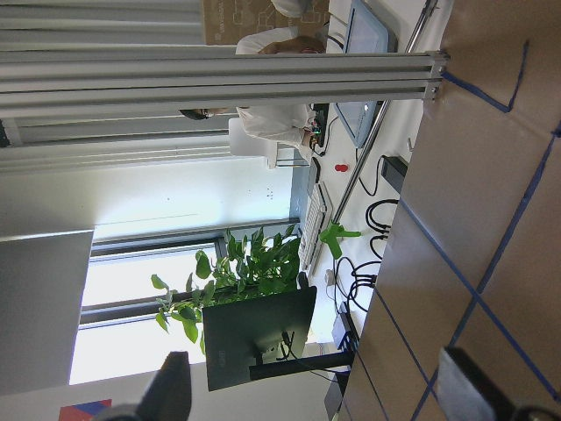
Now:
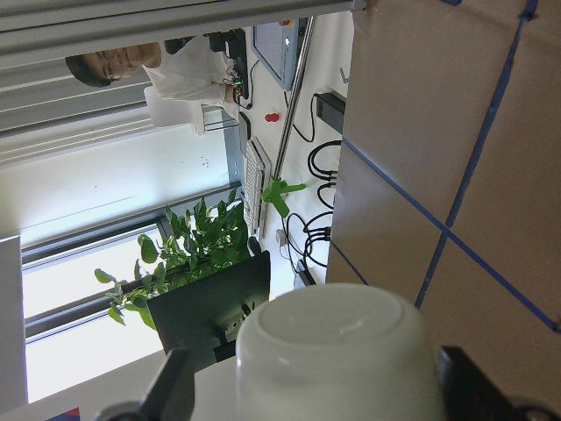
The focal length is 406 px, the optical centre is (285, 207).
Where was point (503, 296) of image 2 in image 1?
[517, 363]
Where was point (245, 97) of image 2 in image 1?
[320, 146]
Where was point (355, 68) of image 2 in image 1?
[419, 145]
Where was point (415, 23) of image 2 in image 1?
[473, 119]
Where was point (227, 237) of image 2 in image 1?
[277, 268]
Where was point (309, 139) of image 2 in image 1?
[371, 193]
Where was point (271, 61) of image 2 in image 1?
[349, 120]
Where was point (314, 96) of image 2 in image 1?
[381, 157]
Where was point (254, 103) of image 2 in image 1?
[327, 152]
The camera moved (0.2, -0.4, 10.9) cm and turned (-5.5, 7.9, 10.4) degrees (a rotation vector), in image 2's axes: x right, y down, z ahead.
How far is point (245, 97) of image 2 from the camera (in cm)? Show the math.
In image 1: (320, 146)
Lens distortion: small
Without the rotation = (320, 146) rotated by (5.5, -7.9, -10.4) degrees = (249, 105)
Disparity in y = 105 - 97 = 8 px, too small to triangulate
Estimated depth ≈ 120.5 cm
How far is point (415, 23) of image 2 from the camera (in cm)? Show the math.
In image 1: (473, 119)
Lens distortion: small
Without the rotation = (473, 119) rotated by (5.5, -7.9, -10.4) degrees = (392, 56)
Disparity in y = 56 - 23 = 33 px
Pixels from centre = 56 - 207 = -151 px
Depth = (focal length · move down - pixels from centre · move ahead) / disparity = (406 · (-0.4) - (-151) · 10.9) / 33 = (-162.4 - (-1645.9)) / 33 = 1483.5 / 33 = 45.0 cm
